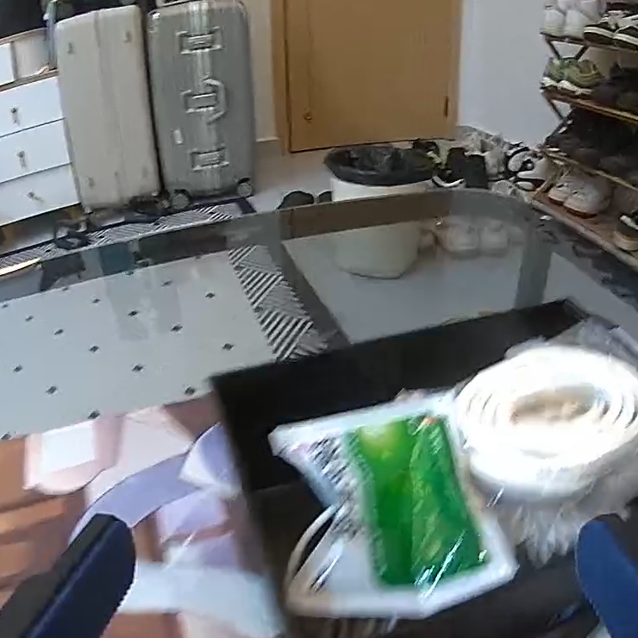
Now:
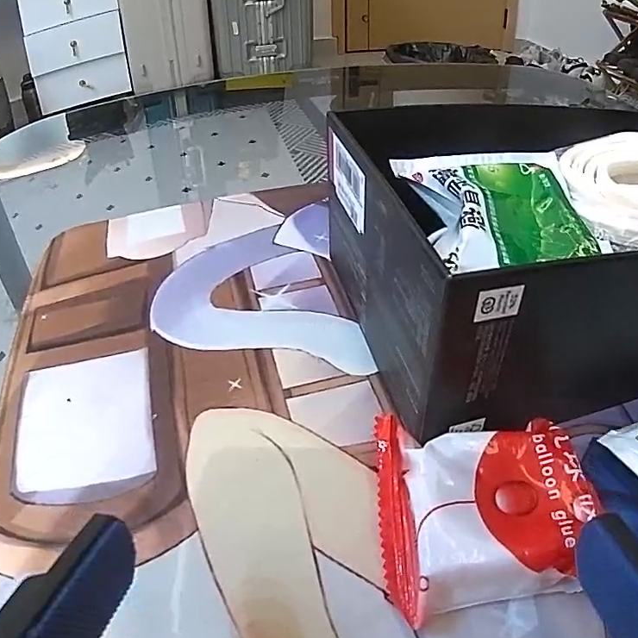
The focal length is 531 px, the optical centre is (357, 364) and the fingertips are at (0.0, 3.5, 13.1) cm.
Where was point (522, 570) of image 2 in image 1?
out of view
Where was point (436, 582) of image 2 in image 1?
out of view
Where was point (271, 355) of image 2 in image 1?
[178, 619]
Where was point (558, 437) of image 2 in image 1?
out of view
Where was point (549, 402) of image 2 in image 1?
out of view
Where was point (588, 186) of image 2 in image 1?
[485, 435]
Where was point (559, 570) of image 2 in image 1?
out of view
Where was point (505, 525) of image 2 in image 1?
out of view
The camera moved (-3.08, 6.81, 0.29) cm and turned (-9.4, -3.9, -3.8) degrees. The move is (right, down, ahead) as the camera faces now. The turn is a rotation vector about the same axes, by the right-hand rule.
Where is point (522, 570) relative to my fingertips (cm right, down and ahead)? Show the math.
Match in image 1: out of view, so can't triangulate
Estimated depth ≈ 12.2 cm
Right of the camera ≈ 4.2 cm
Down from the camera ≈ 5.2 cm
From the fingertips = (right, down, depth) - fingertips = (4.2, 5.2, 12.2) - (0.0, 3.5, 13.1) = (4.2, 1.7, -0.9) cm
Between the fingers? maybe
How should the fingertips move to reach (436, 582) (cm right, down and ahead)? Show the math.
Match in image 1: out of view, so can't triangulate
Estimated depth ≈ 12.2 cm
Right of the camera ≈ 2.0 cm
Down from the camera ≈ 5.4 cm
From the fingertips = (right, down, depth) - fingertips = (2.0, 5.4, 12.2) - (0.0, 3.5, 13.1) = (2.0, 1.9, -0.9) cm
Between the fingers? maybe
